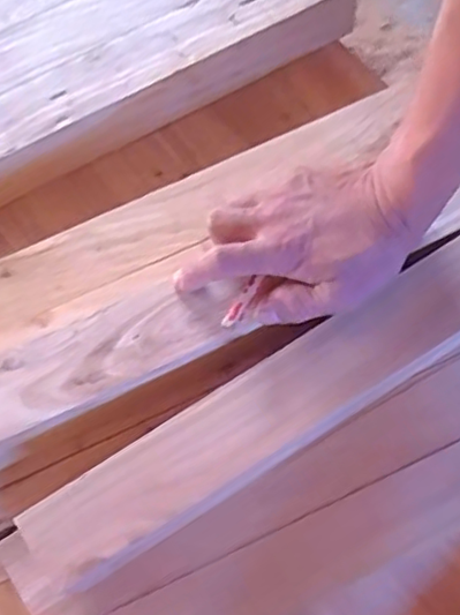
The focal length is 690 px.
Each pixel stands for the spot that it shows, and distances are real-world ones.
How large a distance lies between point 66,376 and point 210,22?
35.8cm

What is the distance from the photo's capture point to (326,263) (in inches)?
17.70

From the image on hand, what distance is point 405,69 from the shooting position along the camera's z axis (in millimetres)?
1408

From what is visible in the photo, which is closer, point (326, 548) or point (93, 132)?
point (326, 548)

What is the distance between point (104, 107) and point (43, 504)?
1.172 feet

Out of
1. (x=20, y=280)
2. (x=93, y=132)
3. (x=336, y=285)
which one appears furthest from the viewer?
(x=93, y=132)

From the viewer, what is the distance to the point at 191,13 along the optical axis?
2.168 feet

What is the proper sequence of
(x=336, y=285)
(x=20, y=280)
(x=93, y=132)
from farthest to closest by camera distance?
(x=93, y=132)
(x=20, y=280)
(x=336, y=285)

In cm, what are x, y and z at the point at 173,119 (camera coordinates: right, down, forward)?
(-5.1, -17.4, 69.2)

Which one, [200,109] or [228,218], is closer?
[228,218]

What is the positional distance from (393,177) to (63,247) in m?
0.283

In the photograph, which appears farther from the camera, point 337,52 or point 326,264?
point 337,52

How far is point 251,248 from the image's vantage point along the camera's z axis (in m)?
0.463

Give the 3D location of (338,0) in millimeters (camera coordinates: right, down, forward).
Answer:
(101, -273, 663)

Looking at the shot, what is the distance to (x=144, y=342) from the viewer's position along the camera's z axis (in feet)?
1.602

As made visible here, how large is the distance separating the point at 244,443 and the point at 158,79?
355mm

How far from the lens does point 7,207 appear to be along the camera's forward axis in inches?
26.83

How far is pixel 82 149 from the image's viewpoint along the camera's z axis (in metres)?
0.666

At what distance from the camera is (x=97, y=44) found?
66.0 centimetres

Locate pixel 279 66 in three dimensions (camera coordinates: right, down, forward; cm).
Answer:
(5.1, -22.8, 70.2)

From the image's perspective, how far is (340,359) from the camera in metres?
0.466

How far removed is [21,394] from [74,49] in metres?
0.336

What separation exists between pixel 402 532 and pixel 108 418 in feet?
0.784
